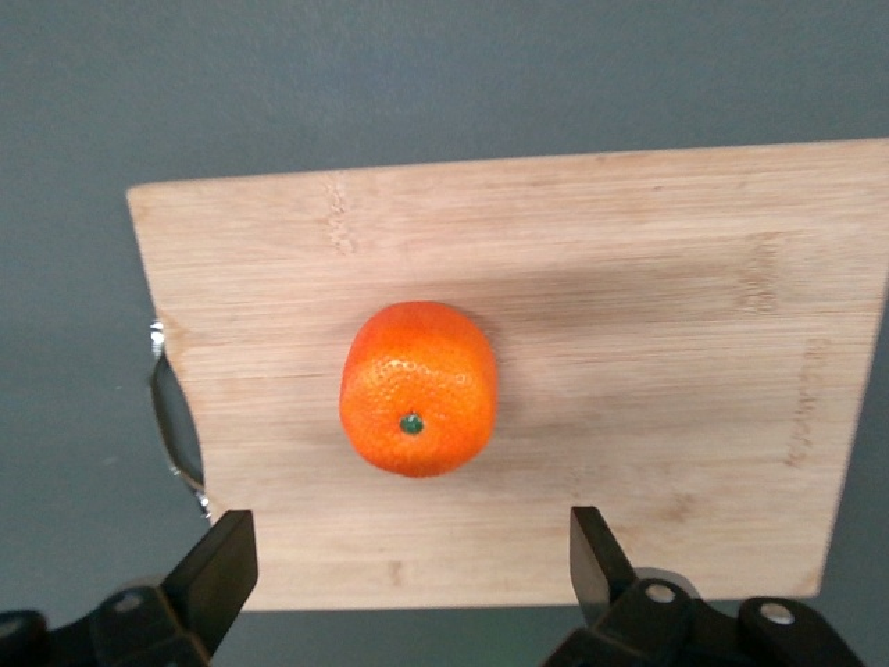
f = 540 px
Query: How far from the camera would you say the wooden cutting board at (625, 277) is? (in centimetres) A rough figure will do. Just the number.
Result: 24
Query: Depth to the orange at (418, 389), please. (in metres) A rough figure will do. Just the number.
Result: 0.20
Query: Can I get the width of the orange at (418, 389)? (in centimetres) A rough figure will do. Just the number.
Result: 6
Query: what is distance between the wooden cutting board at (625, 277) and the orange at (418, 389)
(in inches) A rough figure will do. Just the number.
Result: 4
